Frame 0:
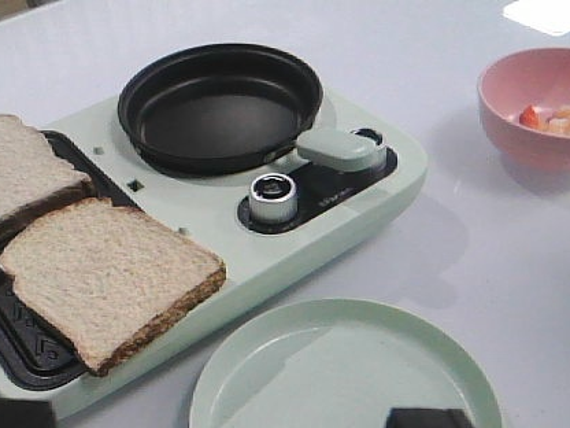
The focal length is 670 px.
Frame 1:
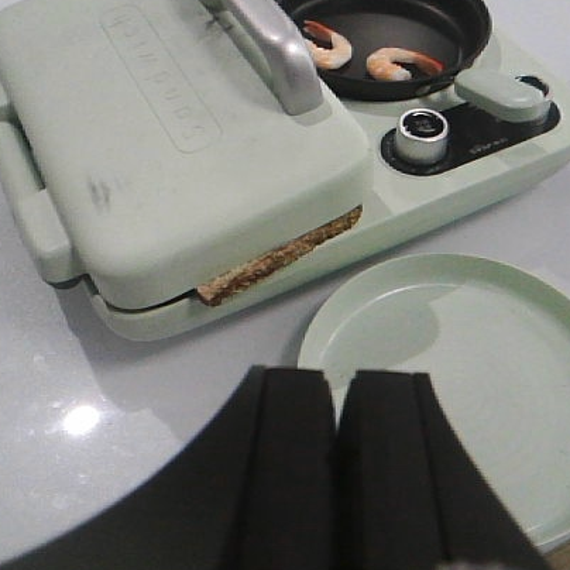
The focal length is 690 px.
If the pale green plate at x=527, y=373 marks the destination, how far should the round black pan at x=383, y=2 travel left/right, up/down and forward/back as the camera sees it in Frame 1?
right: 7.5 cm, down: 27.7 cm and back: 15.6 cm

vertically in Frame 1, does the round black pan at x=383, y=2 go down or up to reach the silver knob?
down

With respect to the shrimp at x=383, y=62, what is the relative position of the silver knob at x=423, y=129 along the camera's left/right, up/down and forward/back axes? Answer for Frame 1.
right: 2.1 cm, down: 6.1 cm and back: 6.7 cm

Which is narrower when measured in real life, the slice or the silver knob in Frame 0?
the silver knob

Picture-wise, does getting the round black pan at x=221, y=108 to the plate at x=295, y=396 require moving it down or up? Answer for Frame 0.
down

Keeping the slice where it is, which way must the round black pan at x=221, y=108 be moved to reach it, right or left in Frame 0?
left

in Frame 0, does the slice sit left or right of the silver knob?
left

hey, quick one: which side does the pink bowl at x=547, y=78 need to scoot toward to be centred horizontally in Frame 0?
left

